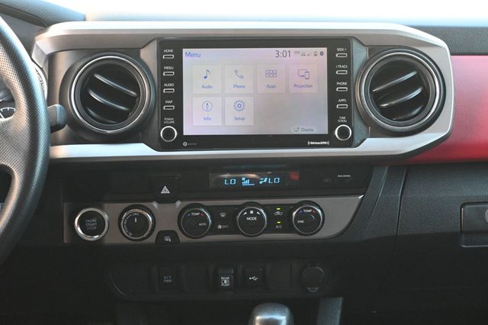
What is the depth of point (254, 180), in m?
0.973
